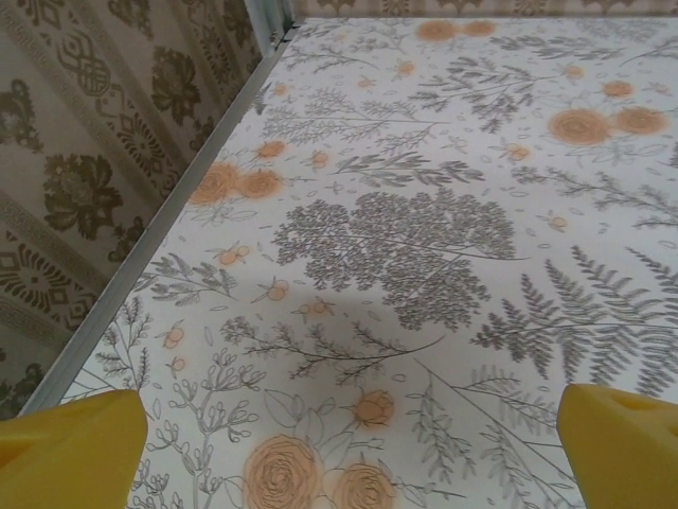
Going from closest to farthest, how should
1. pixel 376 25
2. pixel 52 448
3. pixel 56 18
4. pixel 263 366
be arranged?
pixel 52 448 < pixel 263 366 < pixel 56 18 < pixel 376 25

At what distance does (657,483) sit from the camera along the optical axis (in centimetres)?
6.8

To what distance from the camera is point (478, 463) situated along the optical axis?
0.626 ft

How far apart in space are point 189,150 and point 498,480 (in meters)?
0.39

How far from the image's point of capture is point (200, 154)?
1.327 feet

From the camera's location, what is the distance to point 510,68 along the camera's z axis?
0.35 m

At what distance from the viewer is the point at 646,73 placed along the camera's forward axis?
0.33 m

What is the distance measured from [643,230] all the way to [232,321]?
256 mm

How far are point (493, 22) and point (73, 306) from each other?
1.491 ft

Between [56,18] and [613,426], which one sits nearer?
[613,426]

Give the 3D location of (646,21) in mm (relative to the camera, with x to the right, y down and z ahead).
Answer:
(270, -207, 363)

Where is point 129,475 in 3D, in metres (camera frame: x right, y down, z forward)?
(-0.047, 0.048, 0.089)

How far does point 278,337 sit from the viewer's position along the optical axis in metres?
0.24

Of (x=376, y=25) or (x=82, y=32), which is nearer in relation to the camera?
(x=82, y=32)

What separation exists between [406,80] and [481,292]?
8.66 inches

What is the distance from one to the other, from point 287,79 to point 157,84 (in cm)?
11.8

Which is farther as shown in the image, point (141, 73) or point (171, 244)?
point (141, 73)

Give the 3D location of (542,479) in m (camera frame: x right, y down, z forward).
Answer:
(0.090, 0.101, 0.184)

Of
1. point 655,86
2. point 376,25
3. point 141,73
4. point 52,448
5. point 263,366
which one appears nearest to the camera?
point 52,448

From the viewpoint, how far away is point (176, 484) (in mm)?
206

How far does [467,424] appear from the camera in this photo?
0.660 feet

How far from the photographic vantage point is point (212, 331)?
0.828ft

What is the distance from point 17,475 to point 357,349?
18.1 centimetres
